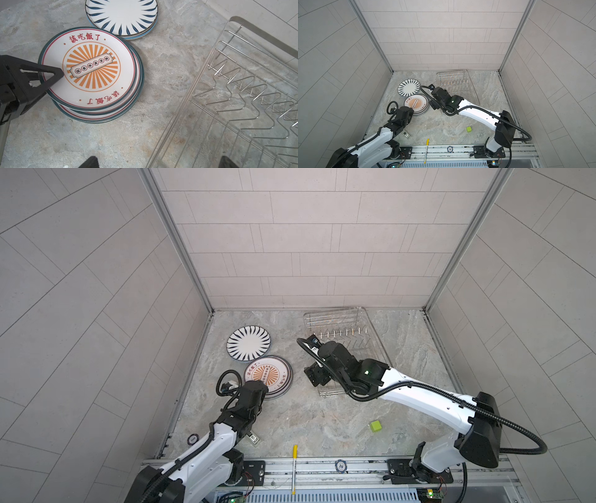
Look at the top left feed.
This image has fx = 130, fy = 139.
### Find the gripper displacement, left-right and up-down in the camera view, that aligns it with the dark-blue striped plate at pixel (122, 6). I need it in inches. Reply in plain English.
Go 3.7 in left and 4.3 in up.

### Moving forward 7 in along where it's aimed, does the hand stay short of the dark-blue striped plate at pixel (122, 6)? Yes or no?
yes

